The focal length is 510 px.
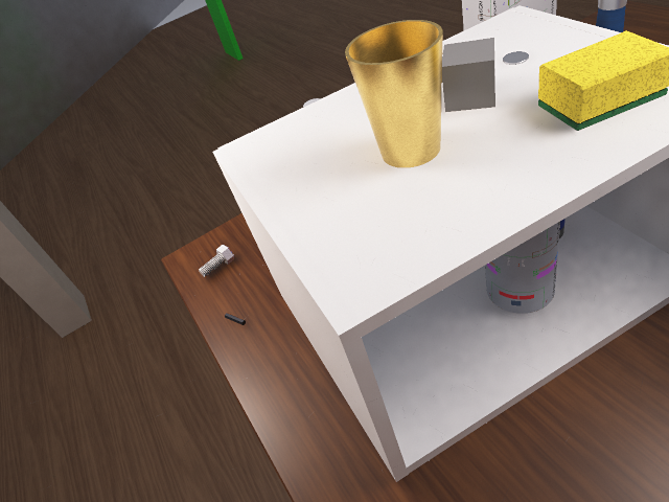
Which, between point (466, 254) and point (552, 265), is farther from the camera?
point (552, 265)

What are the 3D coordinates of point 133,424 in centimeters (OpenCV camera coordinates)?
(-61.7, 53.0, 156.3)

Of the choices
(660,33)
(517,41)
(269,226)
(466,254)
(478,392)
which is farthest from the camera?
(660,33)

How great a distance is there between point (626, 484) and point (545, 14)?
0.493 meters

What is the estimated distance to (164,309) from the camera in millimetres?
1898

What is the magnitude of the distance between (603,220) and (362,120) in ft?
1.130

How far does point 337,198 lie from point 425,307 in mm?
233

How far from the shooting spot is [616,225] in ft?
2.051

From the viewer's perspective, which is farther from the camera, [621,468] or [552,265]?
[552,265]

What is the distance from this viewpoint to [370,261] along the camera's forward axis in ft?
1.206

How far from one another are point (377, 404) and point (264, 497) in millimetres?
1065

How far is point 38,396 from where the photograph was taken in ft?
5.702

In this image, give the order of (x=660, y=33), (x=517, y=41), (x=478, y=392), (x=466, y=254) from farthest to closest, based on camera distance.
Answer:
(x=660, y=33), (x=517, y=41), (x=478, y=392), (x=466, y=254)

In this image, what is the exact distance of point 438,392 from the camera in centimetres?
52.4

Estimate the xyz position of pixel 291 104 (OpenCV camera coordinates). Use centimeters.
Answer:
(-24.2, -81.9, 284.5)

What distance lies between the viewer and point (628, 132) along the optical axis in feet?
1.314

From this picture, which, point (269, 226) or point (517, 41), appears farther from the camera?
point (517, 41)

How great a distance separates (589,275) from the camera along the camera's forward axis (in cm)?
58.2

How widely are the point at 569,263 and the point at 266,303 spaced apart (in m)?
0.386

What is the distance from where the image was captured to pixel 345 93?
0.563m

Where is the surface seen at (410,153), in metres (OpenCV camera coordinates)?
(0.063, -0.081, 0.424)

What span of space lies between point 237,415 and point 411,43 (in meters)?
1.305

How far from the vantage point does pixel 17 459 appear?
5.162 feet
